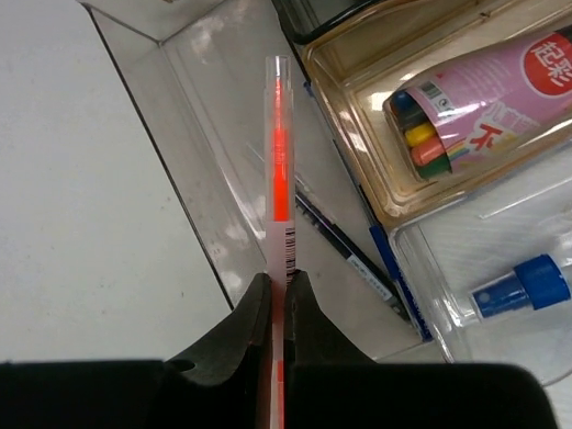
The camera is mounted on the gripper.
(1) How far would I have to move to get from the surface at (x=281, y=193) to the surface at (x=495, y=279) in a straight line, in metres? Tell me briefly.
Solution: Estimated: 0.135 m.
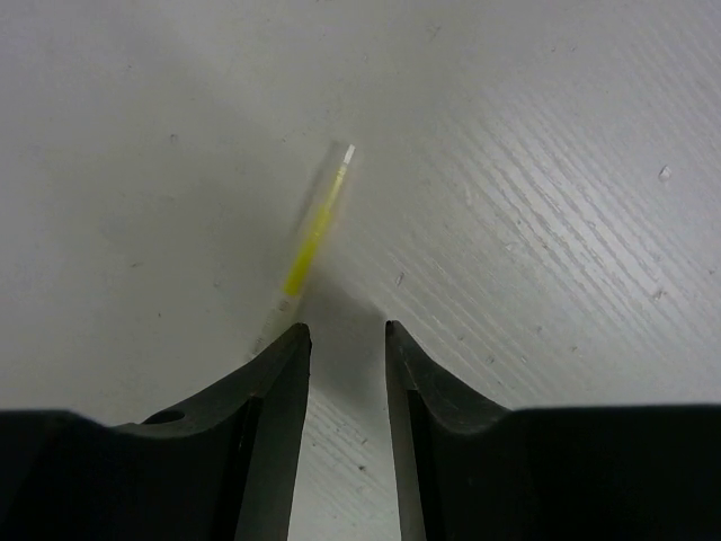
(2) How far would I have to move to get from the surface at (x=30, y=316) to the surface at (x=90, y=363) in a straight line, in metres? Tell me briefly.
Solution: Estimated: 0.027 m.
